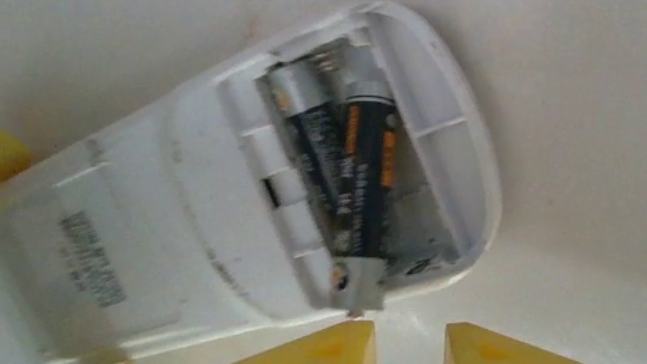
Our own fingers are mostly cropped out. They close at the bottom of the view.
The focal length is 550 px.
**Which way should I jog the tool to line it up with the remote control near (139, 235), left or right?
[A] left [B] right**
A

**How far should I advance the hand so its fingertips are level with the remote control near (139, 235)?
[A] 5.6 in [B] 11.7 in [C] 1.3 in [D] 2.7 in**
C

